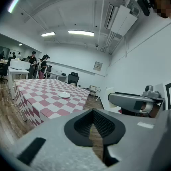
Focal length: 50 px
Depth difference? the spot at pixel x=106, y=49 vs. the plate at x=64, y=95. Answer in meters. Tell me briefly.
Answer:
Looks like 1.98 m.
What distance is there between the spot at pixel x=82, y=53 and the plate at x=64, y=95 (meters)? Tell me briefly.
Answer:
Somewhere around 3.35 m.
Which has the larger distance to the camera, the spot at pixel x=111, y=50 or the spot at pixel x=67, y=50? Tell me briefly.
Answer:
Probably the spot at pixel x=67, y=50.
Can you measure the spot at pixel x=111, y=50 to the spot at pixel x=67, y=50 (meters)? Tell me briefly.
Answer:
It's about 3.06 m.
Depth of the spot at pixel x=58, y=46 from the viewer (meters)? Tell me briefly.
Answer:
Around 3.21 m.
